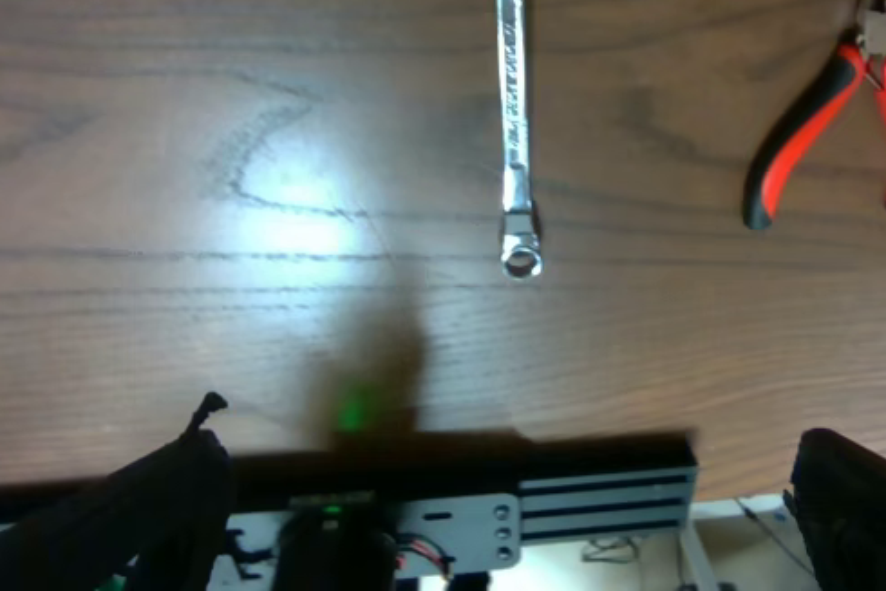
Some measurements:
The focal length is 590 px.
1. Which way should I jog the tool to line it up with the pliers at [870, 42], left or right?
Right.
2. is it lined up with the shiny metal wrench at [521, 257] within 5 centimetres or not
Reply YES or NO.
YES.
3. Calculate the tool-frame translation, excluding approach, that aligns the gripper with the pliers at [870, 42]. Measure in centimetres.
13.9 centimetres to the right, 5.5 centimetres up.
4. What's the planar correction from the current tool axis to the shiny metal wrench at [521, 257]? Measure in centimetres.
0.6 centimetres to the right, 3.6 centimetres down.
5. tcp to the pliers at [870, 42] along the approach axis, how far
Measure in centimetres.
16.8 centimetres.
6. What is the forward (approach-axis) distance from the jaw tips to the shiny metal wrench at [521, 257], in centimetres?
16.8 centimetres.
